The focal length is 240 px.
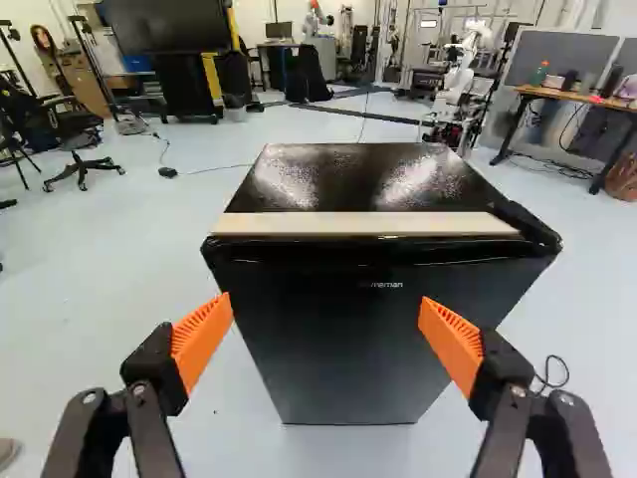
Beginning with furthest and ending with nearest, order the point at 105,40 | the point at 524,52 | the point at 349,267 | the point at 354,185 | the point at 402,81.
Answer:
the point at 402,81 > the point at 105,40 > the point at 524,52 > the point at 354,185 > the point at 349,267

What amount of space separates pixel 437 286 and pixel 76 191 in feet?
10.23

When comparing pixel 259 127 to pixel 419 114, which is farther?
pixel 419 114

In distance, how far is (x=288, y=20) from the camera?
17.972ft

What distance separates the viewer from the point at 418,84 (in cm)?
500.4

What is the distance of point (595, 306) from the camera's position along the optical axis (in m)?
1.22

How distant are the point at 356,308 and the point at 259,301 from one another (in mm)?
156

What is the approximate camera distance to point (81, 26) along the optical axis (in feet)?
9.27

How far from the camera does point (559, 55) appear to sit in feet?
6.95

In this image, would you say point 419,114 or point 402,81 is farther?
point 402,81

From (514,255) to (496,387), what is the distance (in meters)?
0.29

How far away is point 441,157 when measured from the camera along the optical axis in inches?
21.83

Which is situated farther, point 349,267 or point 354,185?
point 354,185

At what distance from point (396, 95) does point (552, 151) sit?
393.7 centimetres

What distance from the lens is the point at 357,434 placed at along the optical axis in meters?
0.81

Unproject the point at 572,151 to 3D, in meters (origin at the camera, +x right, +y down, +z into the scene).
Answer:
(2.592, -1.033, 2.439)

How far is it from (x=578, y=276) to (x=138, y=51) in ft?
17.43

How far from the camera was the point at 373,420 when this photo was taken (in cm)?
79.8

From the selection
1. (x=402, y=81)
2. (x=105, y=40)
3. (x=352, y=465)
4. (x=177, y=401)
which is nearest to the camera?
(x=177, y=401)

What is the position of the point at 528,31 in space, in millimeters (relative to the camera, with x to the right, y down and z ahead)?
(1962, -2140, 2215)

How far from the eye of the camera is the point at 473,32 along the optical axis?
2.03 metres

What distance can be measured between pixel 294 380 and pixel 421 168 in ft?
1.89

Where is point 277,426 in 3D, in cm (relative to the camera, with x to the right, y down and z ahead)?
(-17.6, 61.4, 81.8)
